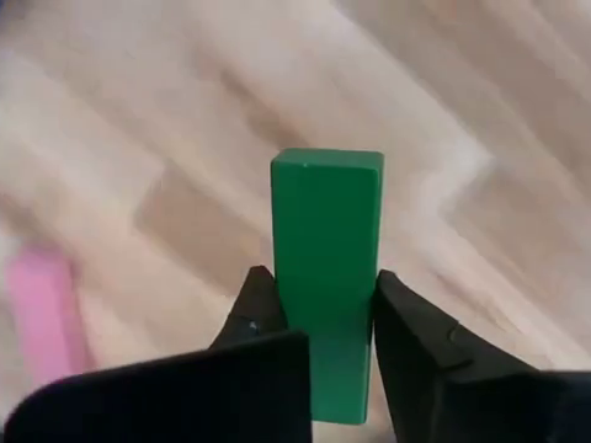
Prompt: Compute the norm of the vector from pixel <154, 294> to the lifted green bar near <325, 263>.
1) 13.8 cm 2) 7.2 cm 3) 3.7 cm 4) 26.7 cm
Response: 1)

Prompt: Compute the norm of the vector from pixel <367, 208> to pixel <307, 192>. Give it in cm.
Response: 1.3 cm

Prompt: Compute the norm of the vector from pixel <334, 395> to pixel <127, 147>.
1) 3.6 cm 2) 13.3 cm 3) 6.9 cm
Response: 2)

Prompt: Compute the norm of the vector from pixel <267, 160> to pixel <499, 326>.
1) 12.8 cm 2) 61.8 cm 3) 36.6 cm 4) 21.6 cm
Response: 1)

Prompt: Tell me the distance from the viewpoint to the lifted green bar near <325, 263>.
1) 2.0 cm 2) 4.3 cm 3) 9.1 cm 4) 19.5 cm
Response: 3)

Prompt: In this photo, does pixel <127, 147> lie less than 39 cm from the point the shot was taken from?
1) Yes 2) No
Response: 1)

